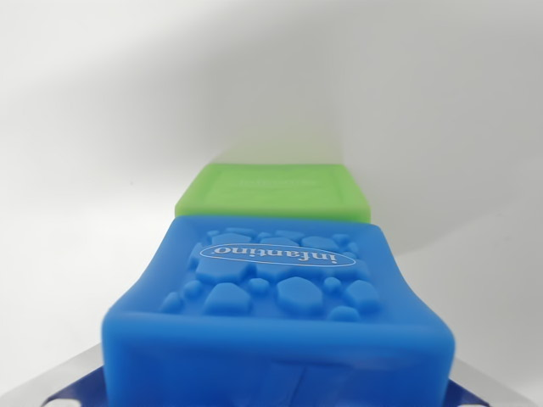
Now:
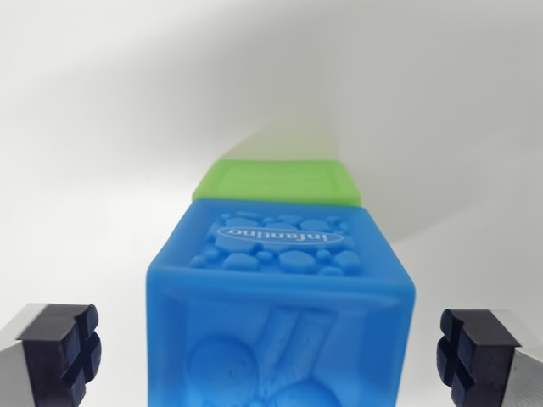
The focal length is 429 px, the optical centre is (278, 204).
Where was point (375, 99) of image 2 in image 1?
[383, 96]
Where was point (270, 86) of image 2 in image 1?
[265, 82]
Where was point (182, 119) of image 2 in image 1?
[166, 120]
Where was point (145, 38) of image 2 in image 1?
[123, 27]
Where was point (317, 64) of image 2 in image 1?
[318, 56]
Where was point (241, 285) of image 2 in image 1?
[227, 337]
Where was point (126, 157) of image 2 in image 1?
[104, 162]
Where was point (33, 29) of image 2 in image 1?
out of view
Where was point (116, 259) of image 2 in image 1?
[95, 274]
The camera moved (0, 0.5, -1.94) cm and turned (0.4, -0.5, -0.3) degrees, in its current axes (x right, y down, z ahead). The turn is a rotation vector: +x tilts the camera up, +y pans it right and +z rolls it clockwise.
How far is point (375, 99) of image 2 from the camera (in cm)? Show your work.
Same point in image 1: (383, 96)
Lens distortion: small
Without the rotation = (383, 96) rotated by (-0.4, 0.5, 0.3) degrees = (387, 100)
Parallax in x = 387 - 375 = 12 px
Pixels from centre = 387 - 278 = 109 px
Depth = (focal length · move right - pixels from centre · move ahead) / parallax = (429 · 0 - 109 · (-1.94)) / 12 = (0 - (-211.46)) / 12 = 211.46 / 12 = 17.6 cm
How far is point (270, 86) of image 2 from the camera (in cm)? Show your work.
Same point in image 1: (265, 82)
Lens distortion: small
Without the rotation = (265, 82) rotated by (-0.4, 0.5, 0.3) degrees = (269, 85)
Parallax in x = 269 - 270 = -1 px, too small to triangulate
Estimated depth ≈ 17.6 cm
